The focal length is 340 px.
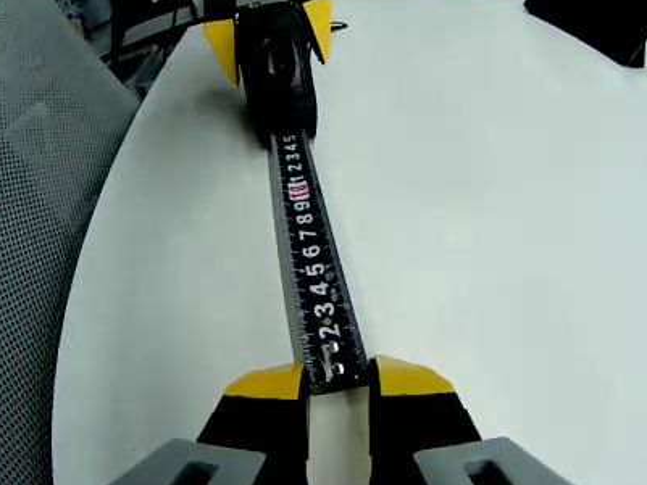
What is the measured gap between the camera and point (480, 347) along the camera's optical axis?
0.429ft

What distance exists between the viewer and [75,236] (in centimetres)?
20.6

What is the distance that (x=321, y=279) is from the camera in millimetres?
146

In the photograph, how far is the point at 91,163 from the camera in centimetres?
23.4

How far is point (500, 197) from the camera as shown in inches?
6.98

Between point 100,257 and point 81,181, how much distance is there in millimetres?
91

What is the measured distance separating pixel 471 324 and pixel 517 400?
4.1 cm

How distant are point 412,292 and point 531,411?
78mm

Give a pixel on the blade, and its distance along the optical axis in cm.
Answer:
[317,274], 14.8 cm

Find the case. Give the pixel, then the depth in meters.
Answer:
(279, 73), 0.186 meters

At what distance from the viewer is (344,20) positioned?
0.38 metres

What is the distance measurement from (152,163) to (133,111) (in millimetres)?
122

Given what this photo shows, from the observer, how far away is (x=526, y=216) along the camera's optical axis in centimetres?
16.8

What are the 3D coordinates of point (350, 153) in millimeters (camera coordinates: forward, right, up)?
(211, 17, 56)

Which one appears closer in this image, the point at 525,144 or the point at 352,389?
the point at 352,389

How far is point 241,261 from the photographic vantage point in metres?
0.17

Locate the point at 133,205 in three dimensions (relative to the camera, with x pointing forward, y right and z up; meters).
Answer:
(0.204, -0.128, 0.022)

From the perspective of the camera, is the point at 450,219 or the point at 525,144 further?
the point at 525,144

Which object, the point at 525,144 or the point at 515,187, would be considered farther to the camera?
the point at 525,144
